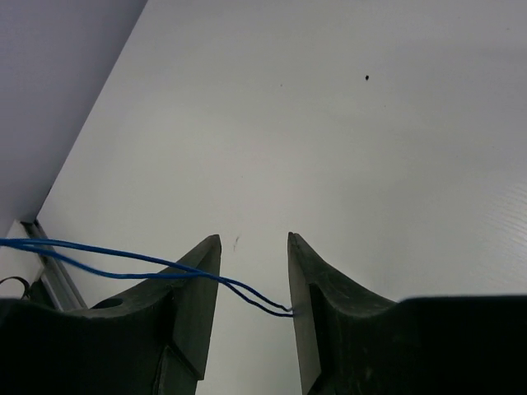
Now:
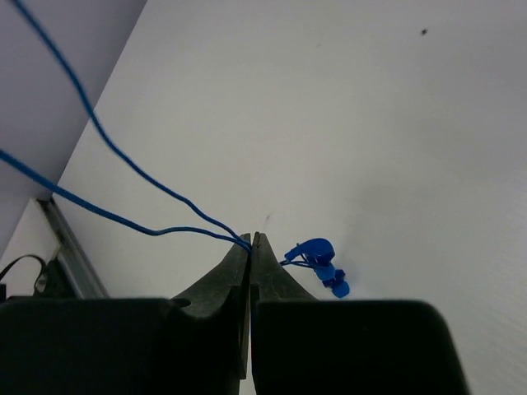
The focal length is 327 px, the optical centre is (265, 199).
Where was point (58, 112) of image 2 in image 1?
[44, 138]
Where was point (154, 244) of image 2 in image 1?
[134, 265]
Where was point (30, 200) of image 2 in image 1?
[15, 222]
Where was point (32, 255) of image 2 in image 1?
[16, 277]
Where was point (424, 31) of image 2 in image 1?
[365, 78]
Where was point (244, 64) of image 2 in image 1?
[217, 99]
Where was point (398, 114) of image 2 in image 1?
[344, 149]
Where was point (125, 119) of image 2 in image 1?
[108, 146]
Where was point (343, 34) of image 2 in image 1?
[301, 77]
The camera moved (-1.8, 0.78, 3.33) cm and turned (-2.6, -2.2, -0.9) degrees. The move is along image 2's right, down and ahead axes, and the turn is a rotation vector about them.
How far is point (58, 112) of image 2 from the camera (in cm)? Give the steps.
Same point in image 1: (44, 138)
Lens distortion: small
Corrected for the turn = (44, 138) rotated by (2.6, 2.2, 0.9) degrees = (61, 121)
Parallax in y = 121 − 112 = 9 px, too small to triangulate
Depth by eye ≈ 57.4 cm
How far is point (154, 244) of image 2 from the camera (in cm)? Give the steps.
Same point in image 1: (134, 265)
Lens distortion: small
Corrected for the turn = (134, 265) rotated by (2.6, 2.2, 0.9) degrees = (148, 247)
Parallax in x = 148 − 154 = -6 px, too small to triangulate
Depth by eye ≈ 35.7 cm
